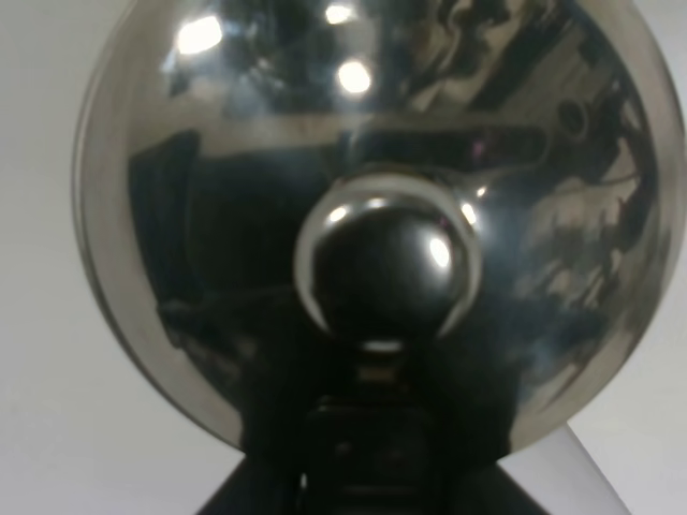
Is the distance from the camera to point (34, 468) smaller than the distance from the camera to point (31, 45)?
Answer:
no
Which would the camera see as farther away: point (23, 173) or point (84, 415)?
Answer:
point (84, 415)
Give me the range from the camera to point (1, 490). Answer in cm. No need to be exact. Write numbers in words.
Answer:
thirty-four centimetres
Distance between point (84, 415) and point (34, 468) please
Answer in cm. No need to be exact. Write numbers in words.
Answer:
four centimetres
